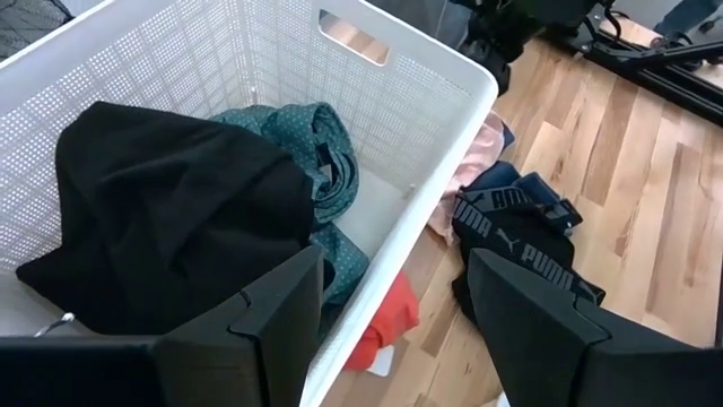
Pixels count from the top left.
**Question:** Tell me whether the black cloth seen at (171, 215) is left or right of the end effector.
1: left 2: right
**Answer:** 1

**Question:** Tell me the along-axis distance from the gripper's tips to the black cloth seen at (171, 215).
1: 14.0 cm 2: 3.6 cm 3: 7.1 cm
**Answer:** 1

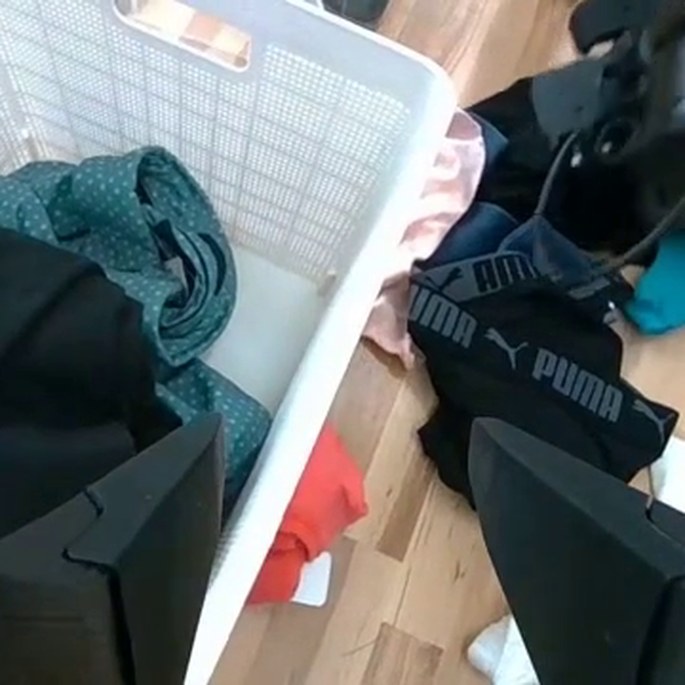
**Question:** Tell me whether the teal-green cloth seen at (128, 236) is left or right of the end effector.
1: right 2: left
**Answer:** 2

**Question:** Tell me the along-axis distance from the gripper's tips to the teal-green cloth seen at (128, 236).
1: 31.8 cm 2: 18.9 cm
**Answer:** 1

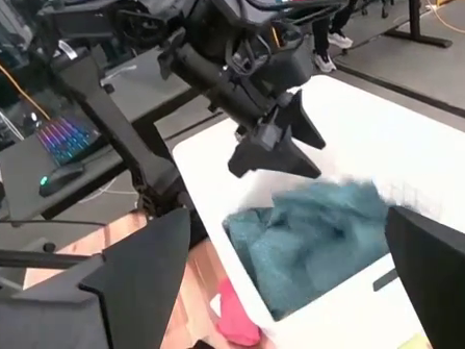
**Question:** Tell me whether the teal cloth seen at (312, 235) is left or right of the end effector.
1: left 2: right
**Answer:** 2

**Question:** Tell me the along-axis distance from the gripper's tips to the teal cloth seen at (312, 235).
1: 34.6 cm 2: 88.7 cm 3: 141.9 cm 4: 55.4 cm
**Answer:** 1

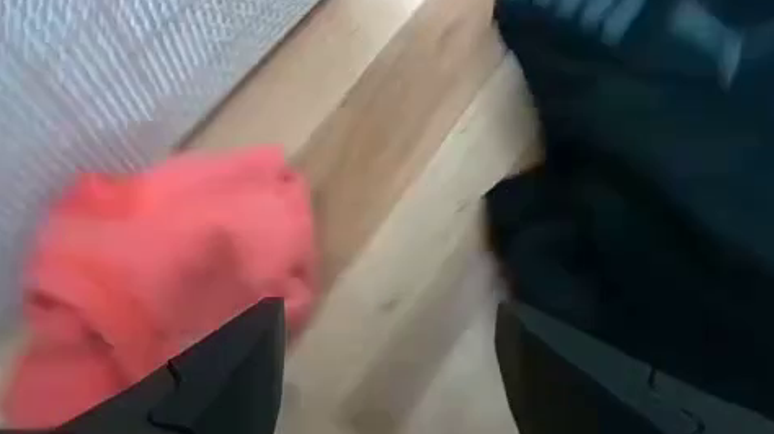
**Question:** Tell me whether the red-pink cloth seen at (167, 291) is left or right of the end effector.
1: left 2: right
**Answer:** 1

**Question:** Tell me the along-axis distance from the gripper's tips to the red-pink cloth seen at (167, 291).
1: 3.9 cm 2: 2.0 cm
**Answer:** 1

